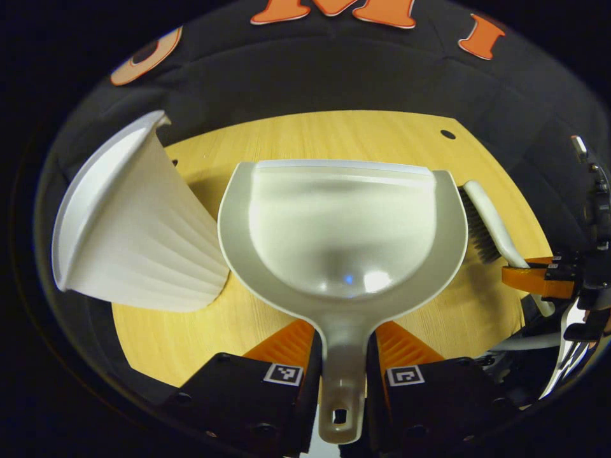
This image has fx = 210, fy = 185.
### From pixel column 228, row 200, how far is the dustpan seen at column 342, row 223? I need it in cm.
Straight line: 9.7 cm.

### Please estimate how far pixel column 255, row 231 lies from pixel column 310, row 257. I need it in cm.
About 5.4 cm.

### How far back from the lens is pixel column 255, row 231? I need it in cm.
About 17.3 cm.

